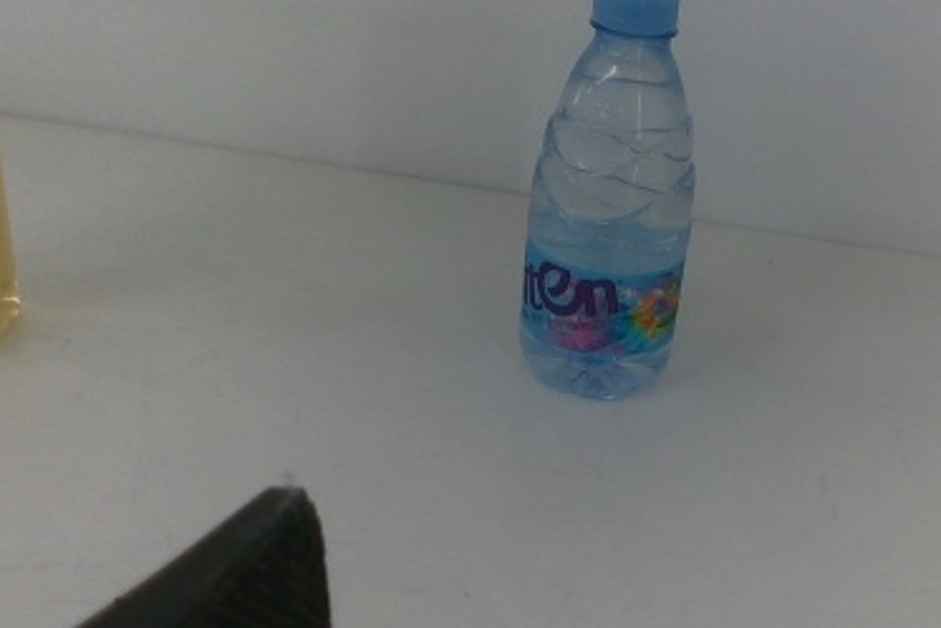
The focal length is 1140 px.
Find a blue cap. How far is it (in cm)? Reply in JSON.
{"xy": [634, 3], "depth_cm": 39.9}
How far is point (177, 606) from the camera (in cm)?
8.9
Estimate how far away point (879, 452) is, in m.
0.471
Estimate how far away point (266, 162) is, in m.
0.642
